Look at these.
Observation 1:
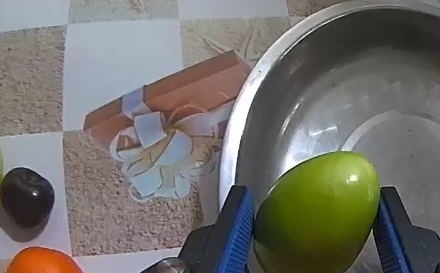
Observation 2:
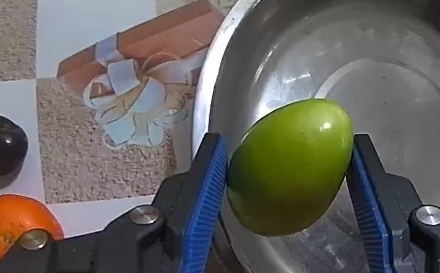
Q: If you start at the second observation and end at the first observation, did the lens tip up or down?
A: Up
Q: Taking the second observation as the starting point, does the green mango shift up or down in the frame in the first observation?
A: Down
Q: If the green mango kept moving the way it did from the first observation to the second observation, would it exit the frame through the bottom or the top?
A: The top
